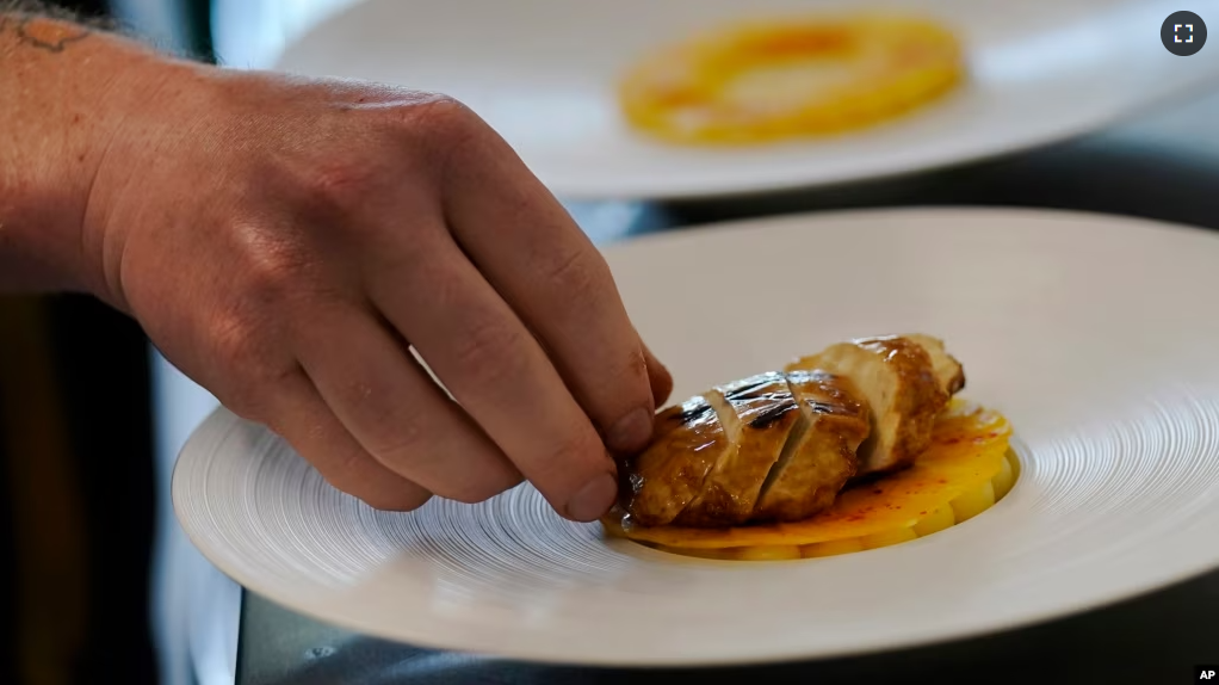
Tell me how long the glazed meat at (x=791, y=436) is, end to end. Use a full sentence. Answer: Measured along its longest side, the glazed meat at (x=791, y=436) is about 7.7 cm.
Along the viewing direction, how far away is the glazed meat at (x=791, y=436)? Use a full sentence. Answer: Looking through the camera, the glazed meat at (x=791, y=436) is about 49.6 cm away.
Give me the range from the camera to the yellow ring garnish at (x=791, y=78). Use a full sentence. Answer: The range from the camera to the yellow ring garnish at (x=791, y=78) is 85.3 cm.
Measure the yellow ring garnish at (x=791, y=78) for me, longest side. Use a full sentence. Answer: Measured end to end, the yellow ring garnish at (x=791, y=78) is approximately 12.1 cm.
